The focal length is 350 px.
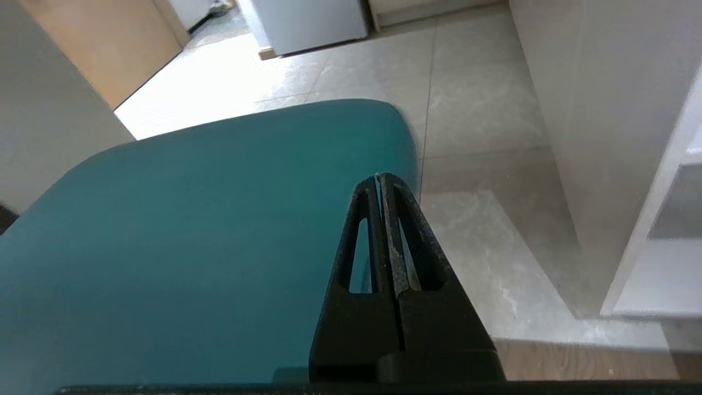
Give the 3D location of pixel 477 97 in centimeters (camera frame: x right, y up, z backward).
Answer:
(45.7, 38.1, -130.0)

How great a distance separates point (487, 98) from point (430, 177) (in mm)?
433

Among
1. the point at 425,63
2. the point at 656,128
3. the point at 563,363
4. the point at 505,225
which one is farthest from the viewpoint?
the point at 425,63

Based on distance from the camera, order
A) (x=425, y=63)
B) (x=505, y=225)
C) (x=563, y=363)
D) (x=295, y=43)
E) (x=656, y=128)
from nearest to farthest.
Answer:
(x=656, y=128) < (x=563, y=363) < (x=505, y=225) < (x=425, y=63) < (x=295, y=43)

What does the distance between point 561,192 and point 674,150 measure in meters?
0.603

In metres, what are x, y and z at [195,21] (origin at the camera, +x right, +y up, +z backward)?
(-1.454, 1.674, -3.266)

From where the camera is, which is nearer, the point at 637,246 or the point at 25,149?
the point at 637,246

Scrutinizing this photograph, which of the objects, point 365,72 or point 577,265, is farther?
point 365,72

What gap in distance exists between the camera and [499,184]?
99.6 cm

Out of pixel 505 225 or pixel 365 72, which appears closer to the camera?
pixel 505 225

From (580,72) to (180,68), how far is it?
2614mm

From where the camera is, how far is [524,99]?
3.993 feet

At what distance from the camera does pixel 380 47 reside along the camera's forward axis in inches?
71.57

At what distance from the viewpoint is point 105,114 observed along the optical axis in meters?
1.246

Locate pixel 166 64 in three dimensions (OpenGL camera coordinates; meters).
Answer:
(-1.424, 1.055, -2.712)

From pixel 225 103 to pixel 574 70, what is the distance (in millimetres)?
1663

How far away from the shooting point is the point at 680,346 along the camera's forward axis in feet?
2.060

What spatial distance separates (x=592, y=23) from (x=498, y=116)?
63.7cm

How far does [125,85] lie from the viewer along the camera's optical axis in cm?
242.6

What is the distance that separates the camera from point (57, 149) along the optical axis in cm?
111.0

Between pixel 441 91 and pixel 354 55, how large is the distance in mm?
651

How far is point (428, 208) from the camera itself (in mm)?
1005

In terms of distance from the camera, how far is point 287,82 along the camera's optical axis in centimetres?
186.0
